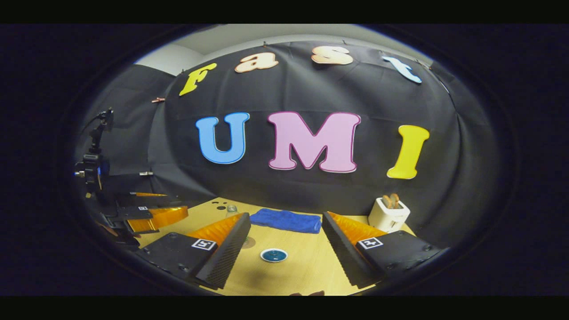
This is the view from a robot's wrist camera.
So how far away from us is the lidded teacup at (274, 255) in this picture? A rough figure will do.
38 centimeters
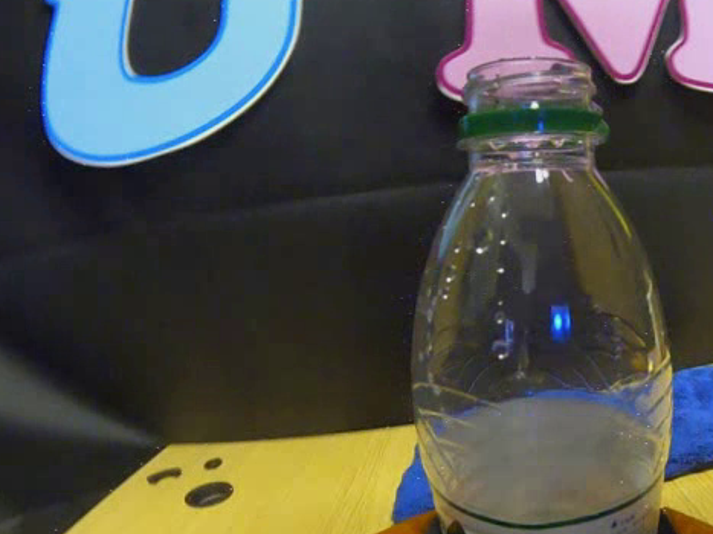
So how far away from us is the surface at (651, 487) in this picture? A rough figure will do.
8 centimeters
